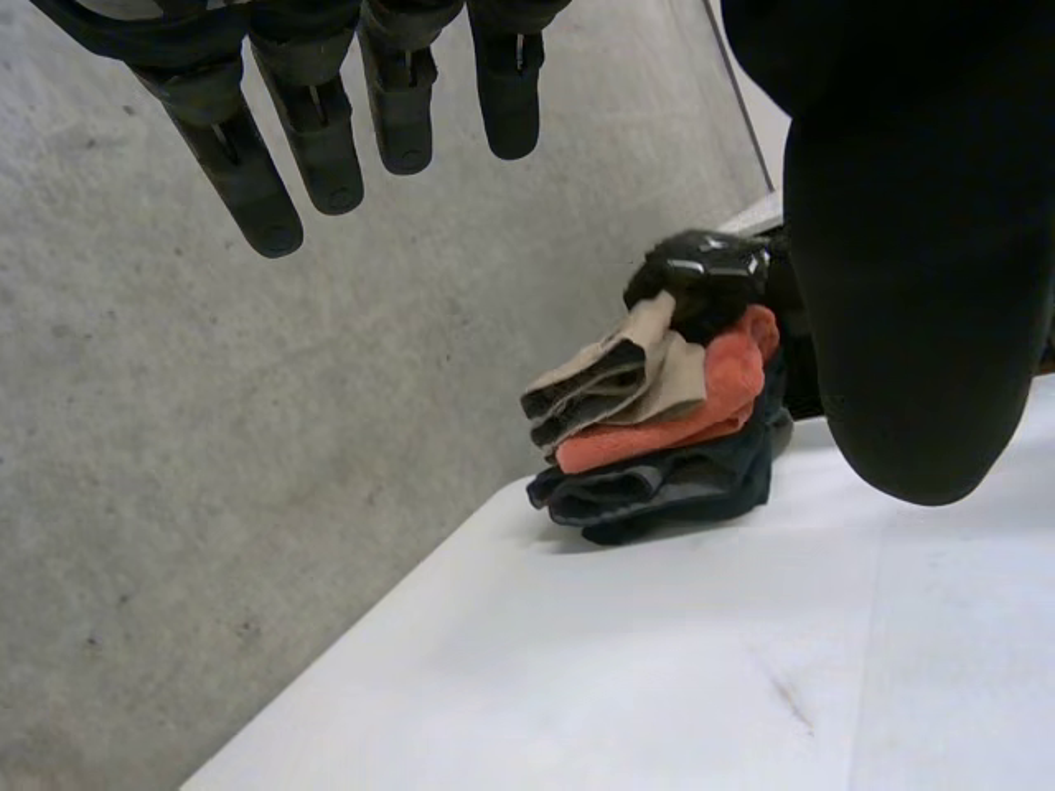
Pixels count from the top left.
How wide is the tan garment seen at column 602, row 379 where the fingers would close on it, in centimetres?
Looks like 6.4 centimetres.

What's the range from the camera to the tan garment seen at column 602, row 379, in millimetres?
Depth: 574 millimetres.

